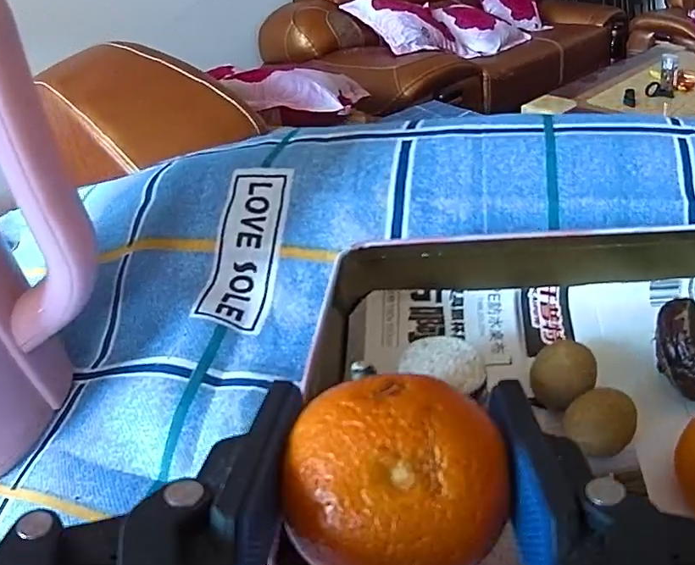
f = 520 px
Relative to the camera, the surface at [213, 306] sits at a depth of 25.2 cm.
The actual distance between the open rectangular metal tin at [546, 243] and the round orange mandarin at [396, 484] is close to 15.5 cm.
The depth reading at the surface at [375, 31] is 202.3 cm.
